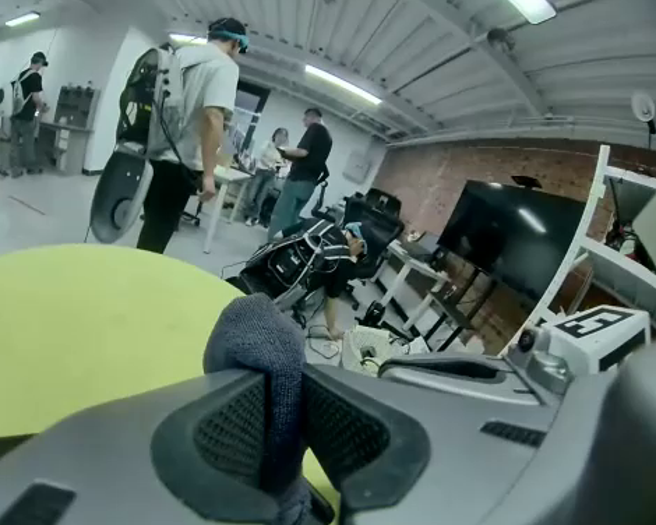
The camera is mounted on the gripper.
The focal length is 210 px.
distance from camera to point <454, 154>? 293.0cm
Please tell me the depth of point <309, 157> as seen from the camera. 204.3cm
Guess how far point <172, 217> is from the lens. 94.1cm
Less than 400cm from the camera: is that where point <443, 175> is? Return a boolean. True
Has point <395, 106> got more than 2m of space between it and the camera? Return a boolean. True
